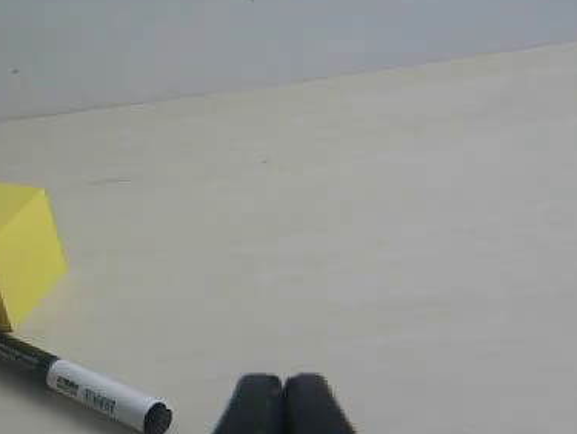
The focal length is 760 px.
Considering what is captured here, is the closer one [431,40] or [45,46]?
[45,46]

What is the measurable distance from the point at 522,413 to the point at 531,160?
246 mm

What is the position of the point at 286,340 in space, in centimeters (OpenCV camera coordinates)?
(-0.1, 6.6, 40.2)

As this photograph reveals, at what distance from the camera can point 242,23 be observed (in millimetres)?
661

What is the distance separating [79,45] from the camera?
646 millimetres

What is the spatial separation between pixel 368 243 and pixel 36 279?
20.0cm

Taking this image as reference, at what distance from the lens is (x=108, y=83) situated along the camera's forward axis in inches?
26.38

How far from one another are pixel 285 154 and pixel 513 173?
16.8 cm

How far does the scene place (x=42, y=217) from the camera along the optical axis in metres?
0.44

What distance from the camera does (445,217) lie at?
19.42 inches

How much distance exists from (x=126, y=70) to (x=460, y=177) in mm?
311

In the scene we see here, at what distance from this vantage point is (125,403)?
13.82 inches

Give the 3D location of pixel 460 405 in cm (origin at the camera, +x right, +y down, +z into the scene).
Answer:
(8.0, 8.8, 35.6)

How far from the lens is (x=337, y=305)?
42.4 cm

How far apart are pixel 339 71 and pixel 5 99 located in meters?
0.30

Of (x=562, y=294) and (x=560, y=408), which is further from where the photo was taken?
(x=562, y=294)

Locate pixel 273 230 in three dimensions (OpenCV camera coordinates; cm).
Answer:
(-1.0, 0.9, 49.4)

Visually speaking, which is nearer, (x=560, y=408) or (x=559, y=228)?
(x=560, y=408)

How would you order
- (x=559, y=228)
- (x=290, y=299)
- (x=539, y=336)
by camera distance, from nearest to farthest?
(x=539, y=336) < (x=290, y=299) < (x=559, y=228)

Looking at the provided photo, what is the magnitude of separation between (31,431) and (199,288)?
0.413ft

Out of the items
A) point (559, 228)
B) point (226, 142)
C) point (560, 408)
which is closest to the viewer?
point (560, 408)

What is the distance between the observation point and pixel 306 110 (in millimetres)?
648

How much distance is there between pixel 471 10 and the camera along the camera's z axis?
0.69 metres
